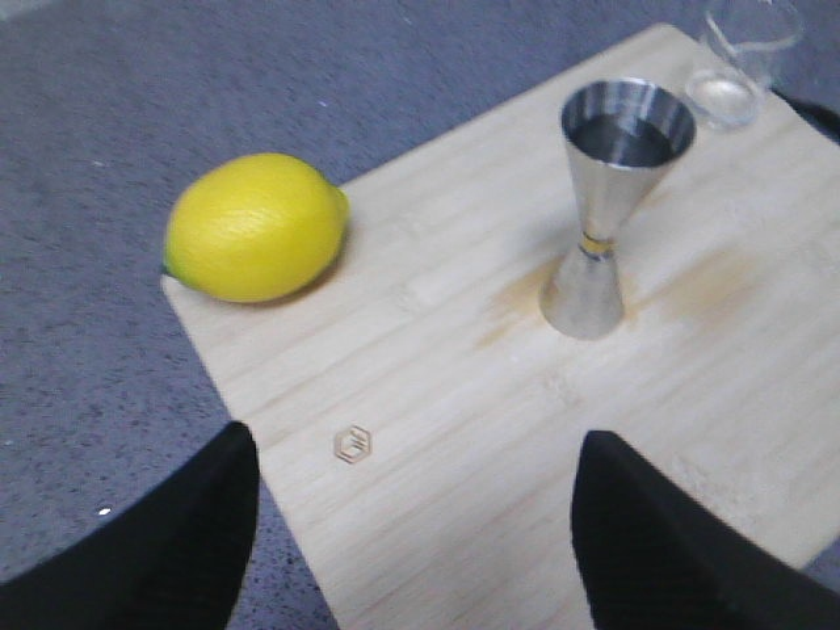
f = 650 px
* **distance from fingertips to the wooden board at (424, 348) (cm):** 19.8
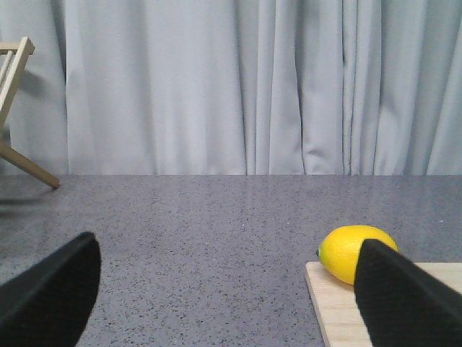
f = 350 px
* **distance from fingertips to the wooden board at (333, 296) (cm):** 31.9
